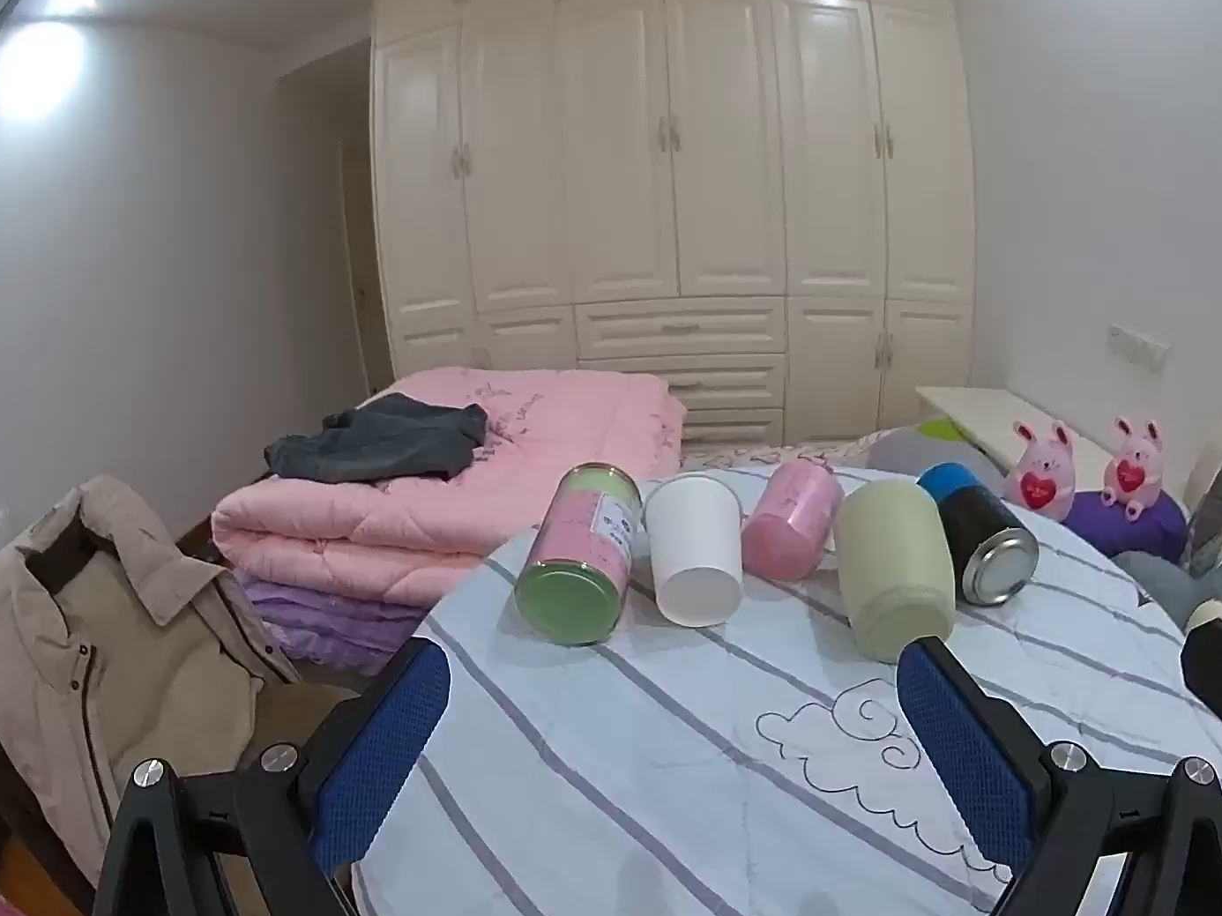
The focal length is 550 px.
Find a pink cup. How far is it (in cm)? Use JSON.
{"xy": [786, 531], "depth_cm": 35.7}
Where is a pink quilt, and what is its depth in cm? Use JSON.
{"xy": [399, 539], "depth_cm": 84.6}
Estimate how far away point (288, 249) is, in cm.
236.2
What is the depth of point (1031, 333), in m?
1.509
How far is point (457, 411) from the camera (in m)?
1.154
